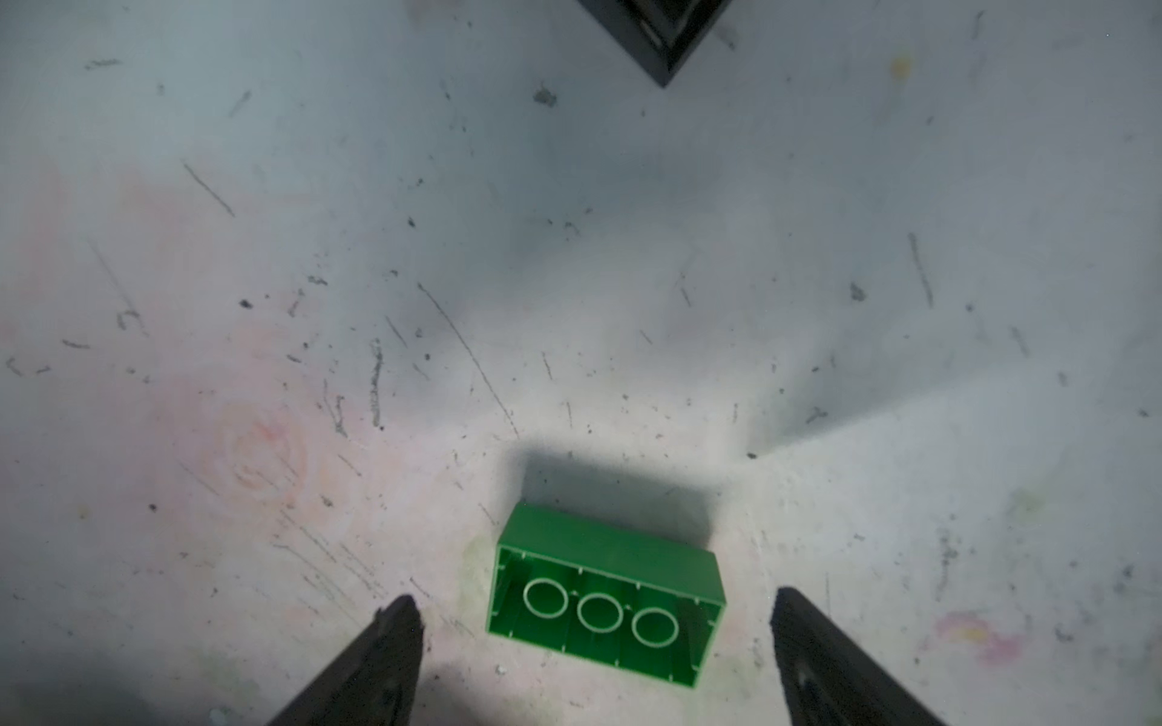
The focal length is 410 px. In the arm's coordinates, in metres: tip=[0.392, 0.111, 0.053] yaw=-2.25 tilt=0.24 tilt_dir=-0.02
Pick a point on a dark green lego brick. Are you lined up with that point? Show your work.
Dark green lego brick: at (603, 593)
Going straight down, the gripper lands at: (600, 546)
Gap right in the image ≈ 0.002 m
Gap up in the image ≈ -0.012 m
Image right, in the arm's axes = (cos(yaw), sin(yaw)) = (cos(-2.25), sin(-2.25)) = (-0.628, -0.778)
Image up, in the arm's axes = (-sin(yaw), cos(yaw)) = (0.778, -0.628)
Move = gap right × image right + gap up × image up = 0.002 × (-0.628, -0.778) + (-0.012) × (0.778, -0.628) = (-0.011, 0.006) m
New position = tip + move = (0.392, 0.111) + (-0.011, 0.006) = (0.381, 0.117) m
Length of the move = √((-0.011)² + 0.006²) = 0.013 m
Lined up (within 0.02 m)? 0.013 < 0.02, so yes
